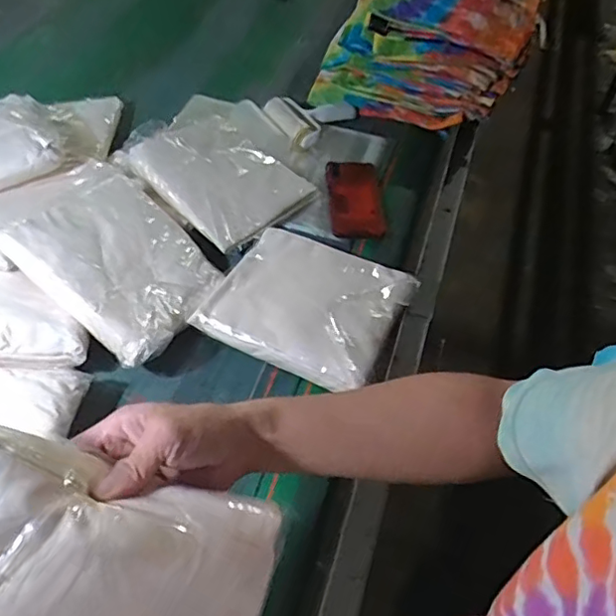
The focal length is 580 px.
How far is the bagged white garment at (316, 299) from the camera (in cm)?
71.6
